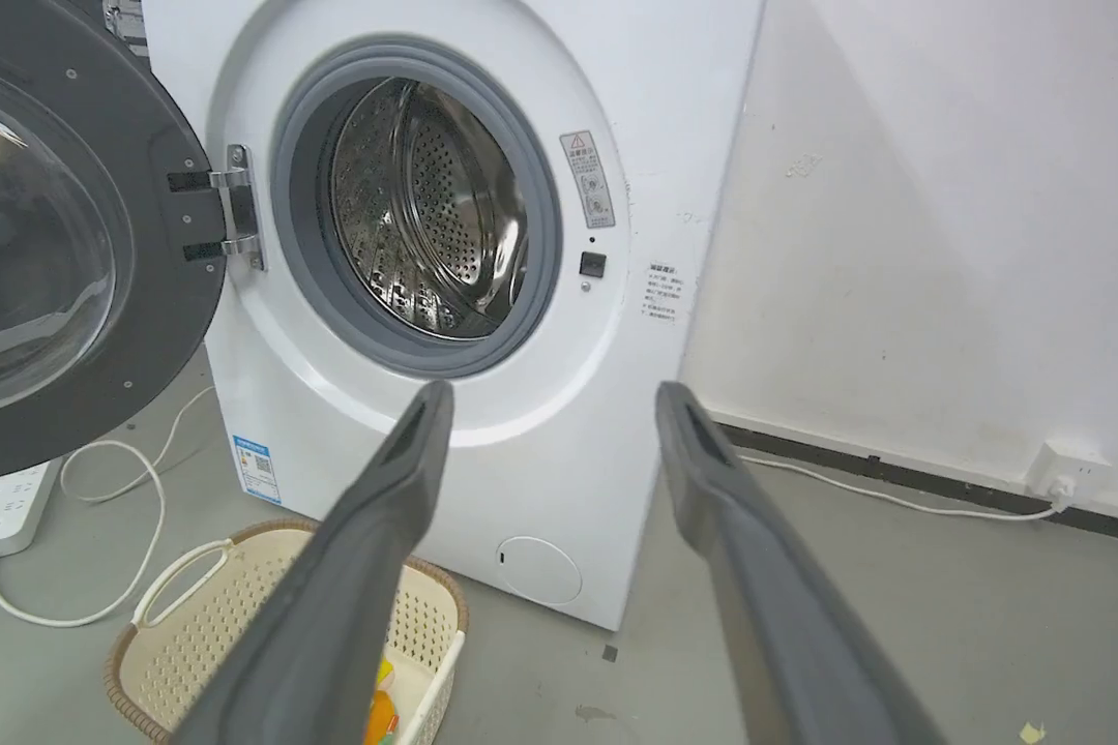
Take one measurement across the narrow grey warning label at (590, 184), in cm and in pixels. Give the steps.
Real size ≈ 8.1 cm
Edges: (574, 131), (604, 226)
Size in pixels = √((604 − 574)² + (226 − 131)²) = 100 px
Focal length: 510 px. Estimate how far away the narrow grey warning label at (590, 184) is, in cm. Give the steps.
Depth = focal length × real size / size in pixels = 510 × 8.1 / 100 = 41.3 cm
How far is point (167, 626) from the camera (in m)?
0.490
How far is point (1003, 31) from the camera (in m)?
0.663
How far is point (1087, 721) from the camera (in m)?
0.573
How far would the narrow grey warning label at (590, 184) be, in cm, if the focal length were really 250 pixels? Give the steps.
Depth = focal length × real size / size in pixels = 250 × 8.1 / 100 = 20.2 cm
